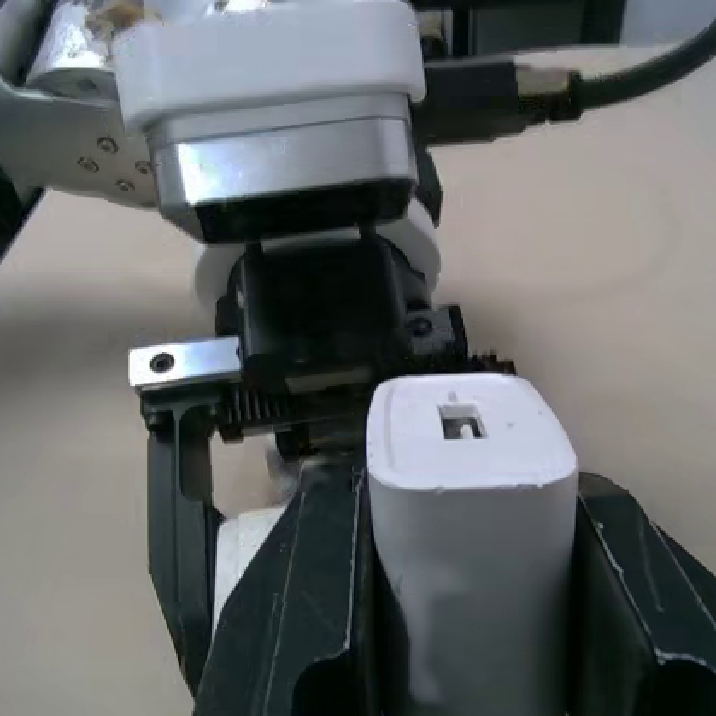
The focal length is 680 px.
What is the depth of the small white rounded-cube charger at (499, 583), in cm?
7.0
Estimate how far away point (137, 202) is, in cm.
22.5
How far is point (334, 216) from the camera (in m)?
0.12
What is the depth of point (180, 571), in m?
0.13
